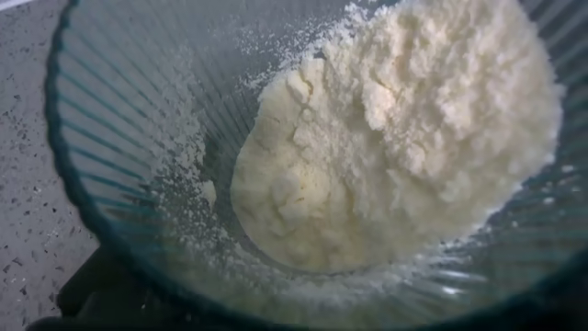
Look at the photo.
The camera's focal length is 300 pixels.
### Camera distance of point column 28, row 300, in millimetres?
133 mm

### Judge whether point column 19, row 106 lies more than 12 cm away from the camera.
yes

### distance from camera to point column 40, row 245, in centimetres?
14.1 cm

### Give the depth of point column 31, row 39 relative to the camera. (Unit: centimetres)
18.6 cm

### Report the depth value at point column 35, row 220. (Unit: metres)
0.146 m

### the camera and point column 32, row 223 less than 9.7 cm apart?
no

